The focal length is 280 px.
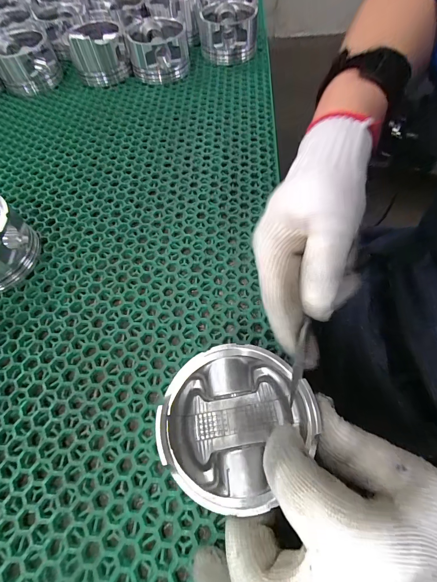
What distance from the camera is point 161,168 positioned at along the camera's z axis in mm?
301

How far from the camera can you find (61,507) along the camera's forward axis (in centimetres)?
16.7

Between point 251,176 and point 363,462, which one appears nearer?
point 363,462

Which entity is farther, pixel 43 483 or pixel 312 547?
pixel 43 483

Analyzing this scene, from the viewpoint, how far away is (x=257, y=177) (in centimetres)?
29.0

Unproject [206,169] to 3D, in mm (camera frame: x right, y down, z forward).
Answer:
(-13, -128, 298)

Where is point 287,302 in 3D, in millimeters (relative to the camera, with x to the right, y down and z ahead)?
(40, 6, 162)

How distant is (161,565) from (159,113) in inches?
16.36

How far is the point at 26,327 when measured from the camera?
0.222m

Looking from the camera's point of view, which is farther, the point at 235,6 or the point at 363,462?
the point at 235,6

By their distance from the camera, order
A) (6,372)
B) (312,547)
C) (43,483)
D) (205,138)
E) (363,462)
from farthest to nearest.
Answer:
(205,138) → (6,372) → (43,483) → (363,462) → (312,547)

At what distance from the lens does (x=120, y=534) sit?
0.161 metres

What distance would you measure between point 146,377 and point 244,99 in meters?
0.345

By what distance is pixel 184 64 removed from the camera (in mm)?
366

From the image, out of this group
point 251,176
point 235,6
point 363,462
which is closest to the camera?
point 363,462

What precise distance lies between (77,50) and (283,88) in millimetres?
840

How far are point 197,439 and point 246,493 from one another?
0.161 ft

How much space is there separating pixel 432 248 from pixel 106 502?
0.919 ft

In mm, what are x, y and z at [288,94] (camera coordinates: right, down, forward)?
(247, -694, 998)

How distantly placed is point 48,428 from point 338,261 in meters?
0.213

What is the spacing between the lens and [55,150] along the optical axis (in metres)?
0.320

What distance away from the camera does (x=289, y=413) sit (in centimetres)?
17.4

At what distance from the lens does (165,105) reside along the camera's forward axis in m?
0.350
